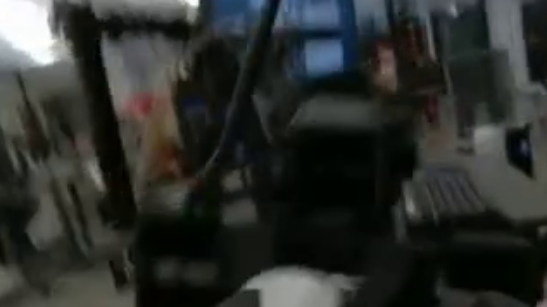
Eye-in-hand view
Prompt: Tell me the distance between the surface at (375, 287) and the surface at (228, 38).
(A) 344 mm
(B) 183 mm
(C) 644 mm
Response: (A) 344 mm

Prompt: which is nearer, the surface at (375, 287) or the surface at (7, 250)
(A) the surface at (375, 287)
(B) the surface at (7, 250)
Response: (A) the surface at (375, 287)

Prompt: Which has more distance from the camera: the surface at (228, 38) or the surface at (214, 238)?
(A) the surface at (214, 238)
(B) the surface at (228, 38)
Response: (B) the surface at (228, 38)

